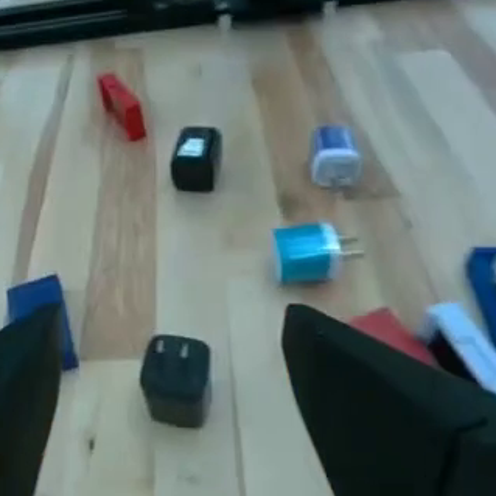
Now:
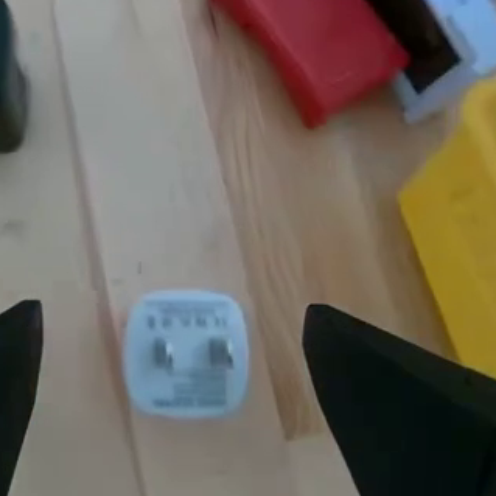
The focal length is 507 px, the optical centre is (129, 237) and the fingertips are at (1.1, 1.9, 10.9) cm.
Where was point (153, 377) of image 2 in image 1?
out of view
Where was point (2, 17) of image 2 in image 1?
[207, 358]
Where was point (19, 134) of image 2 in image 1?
[203, 419]
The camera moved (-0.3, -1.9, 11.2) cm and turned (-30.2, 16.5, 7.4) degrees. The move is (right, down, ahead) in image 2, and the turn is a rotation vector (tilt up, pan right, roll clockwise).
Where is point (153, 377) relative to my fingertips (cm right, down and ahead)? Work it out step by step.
In image 1: out of view, so can't triangulate
Estimated depth ≈ 11.8 cm
Right of the camera = (x - centre x) · depth / focal length = (153 - 129) · 11.8 / 507 = 0.6 cm
Down from the camera = (y - centre y) · depth / focal length = (377 - 237) · 11.8 / 507 = 3.3 cm
Offset = (right, down, depth) - fingertips = (0.6, 3.3, 11.8) - (1.1, 1.9, 10.9) = (-0.5, 1.4, 0.9) cm
Between the fingers? maybe
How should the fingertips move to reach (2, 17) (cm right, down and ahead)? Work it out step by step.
In image 1: (207, 358)
Lens distortion: small
With the camera's turn undone = (207, 358) rotated by (30.2, -16.5, -7.4) degrees = (54, 81)
Disparity in y = 81 - 17 = 64 px
Pixels from centre = 81 - 237 = -156 px
Depth = (focal length · move down - pixels from centre · move ahead) / disparity = (507 · (-1.9) - (-156) · 11.2) / 64 = (-963.3 - (-1747.2)) / 64 = 783.9 / 64 = 12.2 cm
Right of the camera = (x - centre x) · depth / focal length = (2 - 129) · 12.2 / 507 = -3.1 cm
Down from the camera = (y - centre y) · depth / focal length = (17 - 237) · 12.2 / 507 = -5.3 cm
Offset = (right, down, depth) - fingertips = (-3.1, -5.3, 12.2) - (1.1, 1.9, 10.9) = (-4.2, -7.2, 1.3) cm
Between the fingers? no
